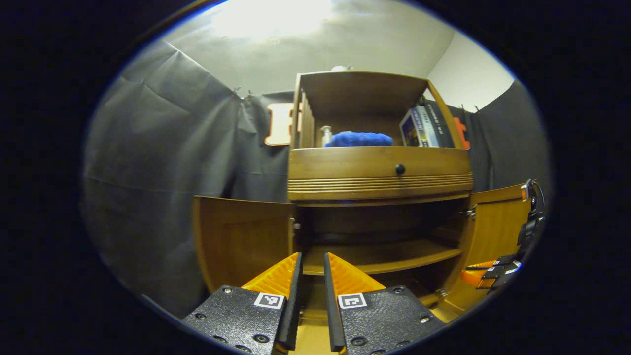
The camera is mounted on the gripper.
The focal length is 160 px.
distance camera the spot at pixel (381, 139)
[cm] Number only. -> 41.2
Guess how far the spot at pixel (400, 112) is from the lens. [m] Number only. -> 0.721
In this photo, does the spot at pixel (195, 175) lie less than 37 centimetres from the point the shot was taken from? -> no
